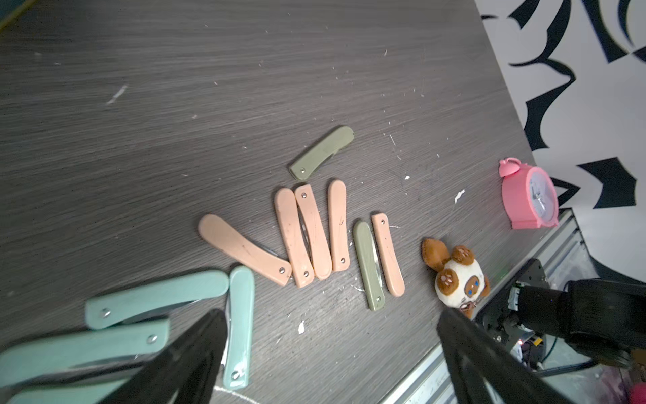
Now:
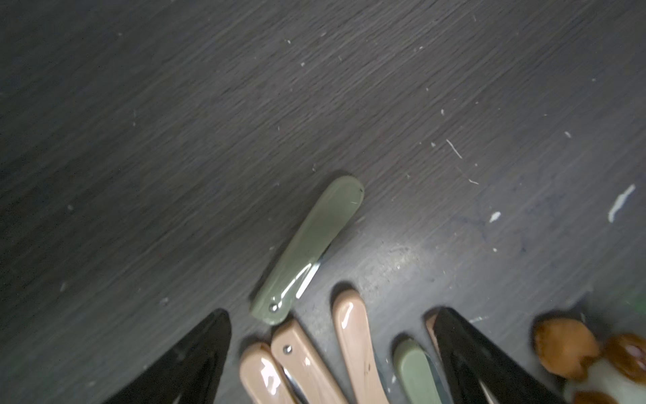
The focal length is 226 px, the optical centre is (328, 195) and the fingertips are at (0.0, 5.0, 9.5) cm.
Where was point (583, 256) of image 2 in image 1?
[444, 214]
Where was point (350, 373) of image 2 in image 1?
[332, 223]
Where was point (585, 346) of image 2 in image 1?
[443, 252]
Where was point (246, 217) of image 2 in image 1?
[297, 126]
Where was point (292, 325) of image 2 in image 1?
[307, 184]
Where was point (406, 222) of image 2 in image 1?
[368, 162]
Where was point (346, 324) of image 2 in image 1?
[334, 196]
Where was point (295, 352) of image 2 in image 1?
[308, 199]
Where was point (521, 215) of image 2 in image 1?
[418, 182]
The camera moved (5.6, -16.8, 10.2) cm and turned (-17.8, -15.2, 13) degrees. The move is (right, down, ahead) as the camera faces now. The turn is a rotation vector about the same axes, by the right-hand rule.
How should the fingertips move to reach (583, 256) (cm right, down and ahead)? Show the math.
In image 1: (444, 214)
Lens distortion: small
Corrected for the turn = (444, 214) rotated by (17.8, 15.2, -13) degrees = (535, 97)
Parallax in y = 97 - 256 = -159 px
Pixels from centre = 97 - 195 = -98 px
Depth = (focal length * move down - pixels from centre * move ahead) / parallax = (226 * (-16.8) - (-98) * 10.2) / (-159) = (-3796.8 - (-999.6)) / (-159) = -2797.2 / (-159) = 17.6 cm
Right of the camera ≈ 19.9 cm
Down from the camera ≈ 4.5 cm
From the fingertips = (right, down, depth) - fingertips = (19.9, 4.5, 17.6) - (0.0, 5.0, 9.5) = (19.9, -0.5, 8.1) cm
Between the fingers? no
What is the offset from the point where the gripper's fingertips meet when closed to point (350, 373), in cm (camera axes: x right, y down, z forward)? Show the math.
In image 1: (332, 223)
Lens distortion: small
Corrected for the turn = (332, 223) rotated by (17.8, 15.2, -13) degrees = (392, 143)
Parallax in y = 143 - 373 = -230 px
Pixels from centre = 143 - 195 = -52 px
Depth = (focal length * move down - pixels from centre * move ahead) / parallax = (226 * (-16.8) - (-52) * 10.2) / (-230) = (-3796.8 - (-530.4)) / (-230) = -3266.4 / (-230) = 14.2 cm
Right of the camera ≈ 1.4 cm
Down from the camera ≈ 10.5 cm
From the fingertips = (right, down, depth) - fingertips = (1.4, 10.5, 14.2) - (0.0, 5.0, 9.5) = (1.4, 5.5, 4.7) cm
Between the fingers? no
